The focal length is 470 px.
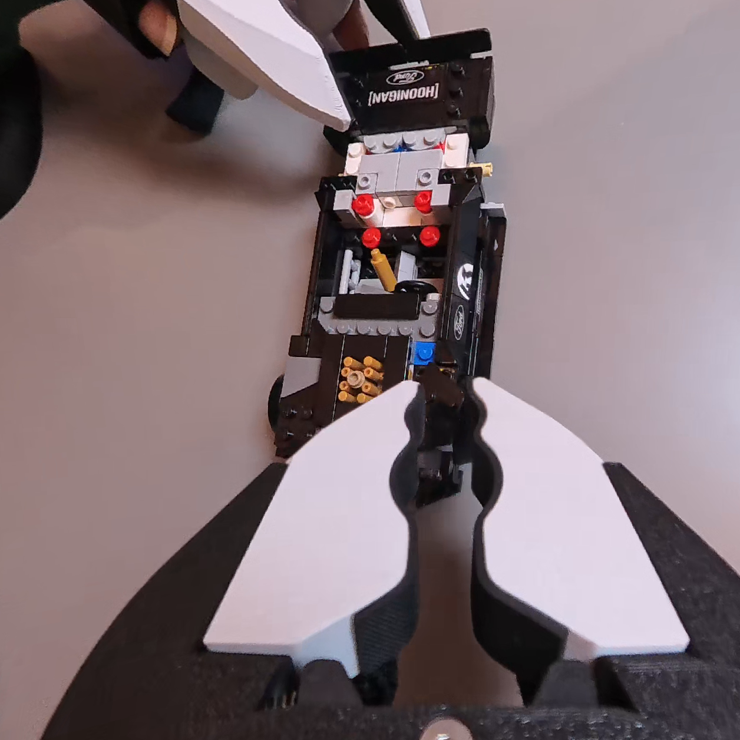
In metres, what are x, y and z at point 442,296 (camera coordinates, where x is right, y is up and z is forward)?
(0.027, 0.024, 0.164)

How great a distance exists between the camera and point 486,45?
177mm

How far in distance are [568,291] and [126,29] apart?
0.171 meters

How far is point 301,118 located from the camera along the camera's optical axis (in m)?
0.243

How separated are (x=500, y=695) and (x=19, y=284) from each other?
12.34 inches

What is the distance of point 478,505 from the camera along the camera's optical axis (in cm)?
16.4

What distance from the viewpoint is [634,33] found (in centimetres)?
18.3

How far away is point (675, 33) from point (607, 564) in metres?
0.207

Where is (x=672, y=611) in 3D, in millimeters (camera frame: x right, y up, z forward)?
(43, -34, 58)

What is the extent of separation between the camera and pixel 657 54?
17.7 cm

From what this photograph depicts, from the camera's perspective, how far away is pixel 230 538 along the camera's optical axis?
0.082 m

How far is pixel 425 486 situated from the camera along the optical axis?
155 mm

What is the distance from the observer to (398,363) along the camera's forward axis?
16.0 cm

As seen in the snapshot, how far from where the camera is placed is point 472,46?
0.179 meters

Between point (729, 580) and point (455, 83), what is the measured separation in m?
0.178

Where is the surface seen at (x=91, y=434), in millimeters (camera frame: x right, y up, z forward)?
(-128, -34, 251)
